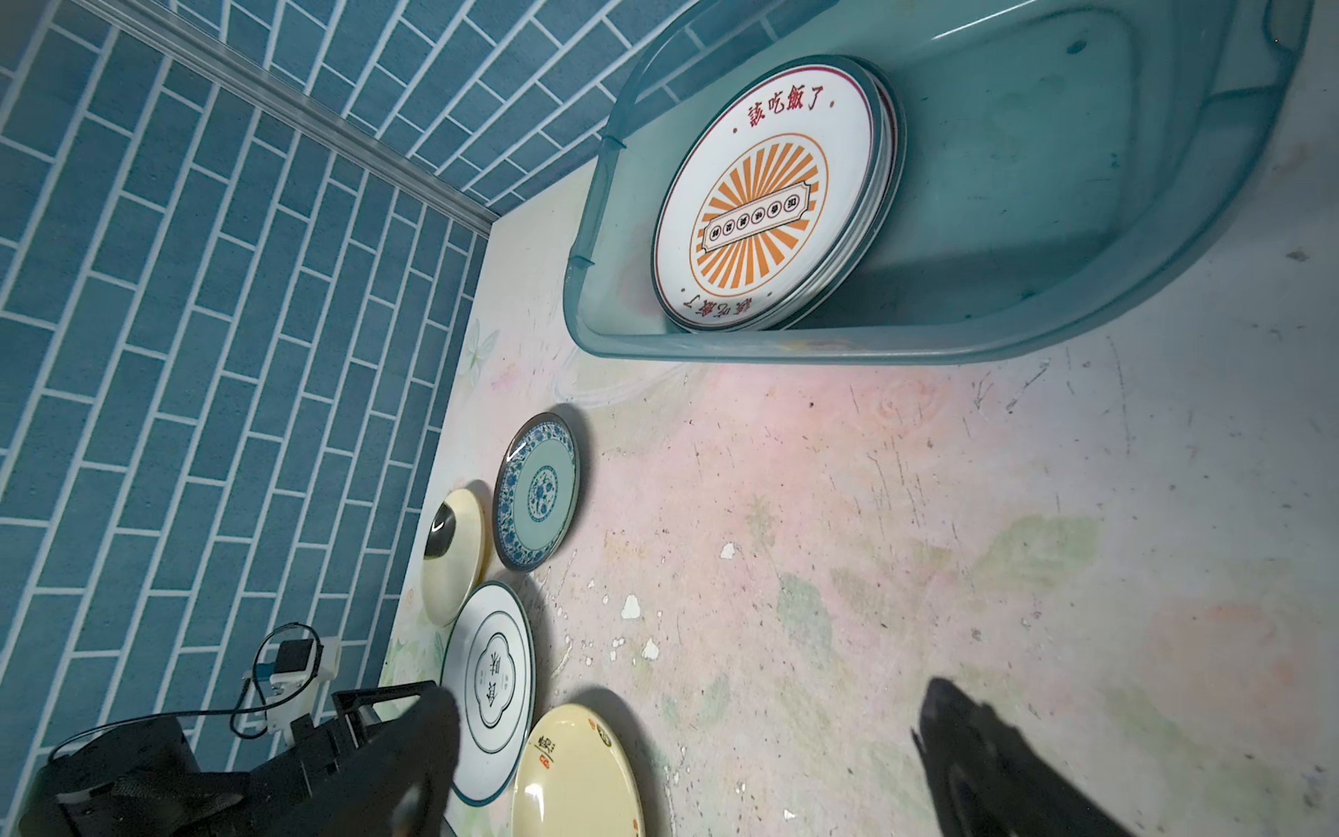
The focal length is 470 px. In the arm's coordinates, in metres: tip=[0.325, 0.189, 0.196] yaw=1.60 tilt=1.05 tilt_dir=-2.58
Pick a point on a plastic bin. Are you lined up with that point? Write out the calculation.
Plastic bin: pixel (1090, 120)
Spot straight below the gripper: (940, 665)
Offset right in the image ≈ 0.115 m
Offset up in the image ≈ 0.236 m
Image right, in the arm's axes = (cos(yaw), sin(yaw)) = (cos(1.60), sin(1.60)) = (-0.029, 1.000)
Image up, in the arm's axes = (-sin(yaw), cos(yaw)) = (-1.000, -0.029)
Move = offset right × image right + offset up × image up = 0.115 × (-0.029, 1.000) + 0.236 × (-1.000, -0.029) = (-0.239, 0.108) m
New position = tip + move = (0.325, 0.189) + (-0.239, 0.108) = (0.086, 0.297) m
Distance to move = √((-0.239)² + 0.108²) = 0.262 m
Lined up (within 0.02 m)? 0.262 ≥ 0.02, so no
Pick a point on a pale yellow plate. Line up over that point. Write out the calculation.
Pale yellow plate: pixel (574, 797)
Spot straight below the gripper: (940, 665)
Offset right in the image ≈ -0.274 m
Offset up in the image ≈ -0.097 m
Image right, in the arm's axes = (cos(yaw), sin(yaw)) = (cos(1.60), sin(1.60)) = (-0.029, 1.000)
Image up, in the arm's axes = (-sin(yaw), cos(yaw)) = (-1.000, -0.029)
Move = offset right × image right + offset up × image up = -0.274 × (-0.029, 1.000) + (-0.097) × (-1.000, -0.029) = (0.105, -0.271) m
New position = tip + move = (0.325, 0.189) + (0.105, -0.271) = (0.430, -0.082) m
Distance to move = √(0.105² + (-0.271)²) = 0.291 m
Lined up before moving (within 0.02 m)? 0.291 ≥ 0.02, so no
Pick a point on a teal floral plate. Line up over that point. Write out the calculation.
Teal floral plate: pixel (537, 489)
Spot straight below the gripper: (940, 665)
Offset right in the image ≈ -0.353 m
Offset up in the image ≈ 0.140 m
Image right, in the arm's axes = (cos(yaw), sin(yaw)) = (cos(1.60), sin(1.60)) = (-0.029, 1.000)
Image up, in the arm's axes = (-sin(yaw), cos(yaw)) = (-1.000, -0.029)
Move = offset right × image right + offset up × image up = -0.353 × (-0.029, 1.000) + 0.140 × (-1.000, -0.029) = (-0.130, -0.357) m
New position = tip + move = (0.325, 0.189) + (-0.130, -0.357) = (0.195, -0.168) m
Distance to move = √((-0.130)² + (-0.357)²) = 0.380 m
Lined up before moving (within 0.02 m)? 0.380 ≥ 0.02, so no
